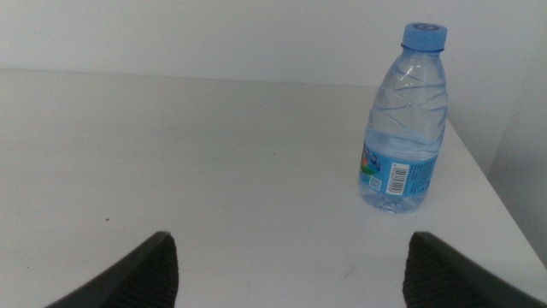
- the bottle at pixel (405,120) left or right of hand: right
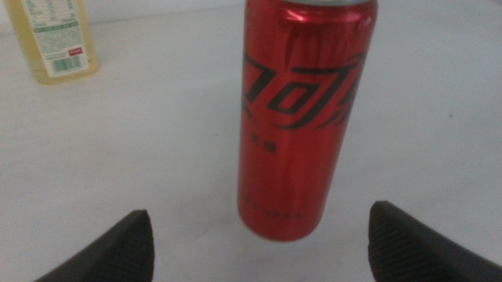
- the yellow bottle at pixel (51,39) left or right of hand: left
